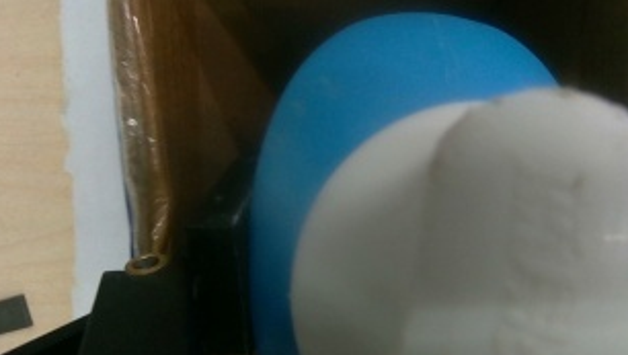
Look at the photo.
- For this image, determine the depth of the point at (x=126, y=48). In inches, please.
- 3.3 inches
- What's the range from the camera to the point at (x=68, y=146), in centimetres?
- 27.2 centimetres
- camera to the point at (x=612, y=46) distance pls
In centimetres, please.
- 8.3 centimetres
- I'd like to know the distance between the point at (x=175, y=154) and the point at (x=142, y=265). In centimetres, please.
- 2.6 centimetres
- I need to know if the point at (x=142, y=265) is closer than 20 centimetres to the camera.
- yes
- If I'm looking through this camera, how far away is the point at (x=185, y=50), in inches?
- 4.0 inches
